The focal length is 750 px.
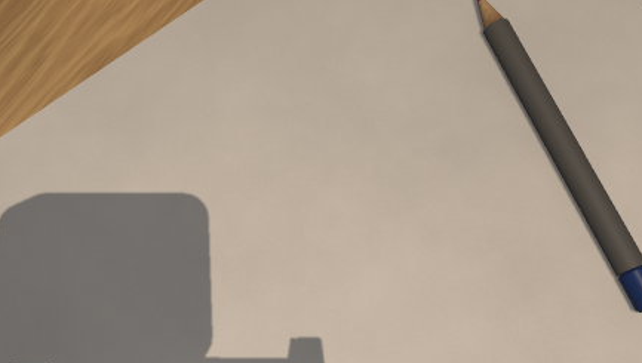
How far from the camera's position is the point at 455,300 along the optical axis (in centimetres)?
26.3

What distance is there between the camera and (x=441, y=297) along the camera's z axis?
0.263 meters

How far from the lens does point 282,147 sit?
27.9 cm

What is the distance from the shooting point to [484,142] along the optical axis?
289mm

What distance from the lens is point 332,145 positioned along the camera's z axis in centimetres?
28.2

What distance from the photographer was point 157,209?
264mm

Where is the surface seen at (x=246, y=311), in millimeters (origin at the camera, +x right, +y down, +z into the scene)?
(-25, 44, 253)

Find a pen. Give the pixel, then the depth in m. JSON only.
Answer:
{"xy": [571, 163], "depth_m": 0.278}

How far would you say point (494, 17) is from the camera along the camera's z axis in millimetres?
301

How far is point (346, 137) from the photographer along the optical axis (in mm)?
284
